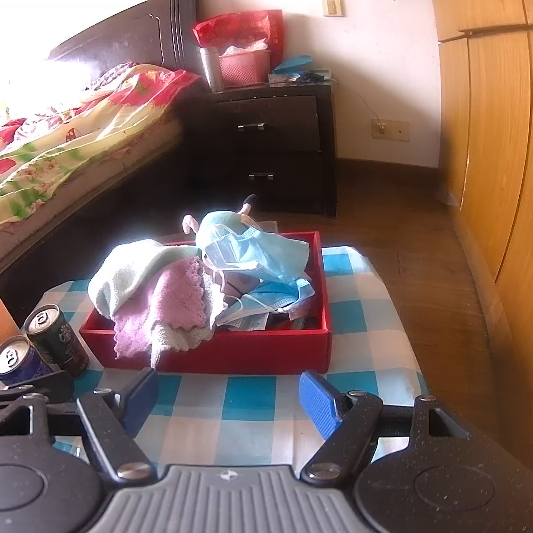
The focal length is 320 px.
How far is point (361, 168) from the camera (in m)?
1.241
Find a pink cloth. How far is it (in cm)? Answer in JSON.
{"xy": [169, 299], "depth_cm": 32.0}
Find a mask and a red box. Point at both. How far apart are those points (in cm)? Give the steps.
Mask: pixel (270, 256), depth ≈ 32.8 cm
Red box: pixel (258, 352), depth ≈ 32.0 cm
Offset across the image ≈ 9.8 cm
Depth offset = 32.8 - 32.0 = 0.8 cm
Distance = sqrt(offset across the image^2 + depth offset^2) = sqrt(9.8^2 + 0.8^2) = 9.8 cm
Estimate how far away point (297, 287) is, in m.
0.338
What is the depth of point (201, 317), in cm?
31.9
